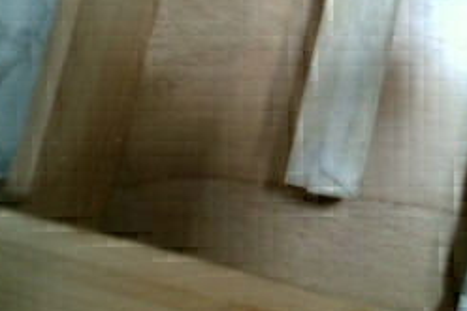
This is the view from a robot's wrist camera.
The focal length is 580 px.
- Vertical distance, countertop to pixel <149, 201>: 32 mm.
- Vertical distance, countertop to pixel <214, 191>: 30 mm.
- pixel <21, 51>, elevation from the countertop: 0 mm.
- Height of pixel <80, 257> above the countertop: 127 mm.
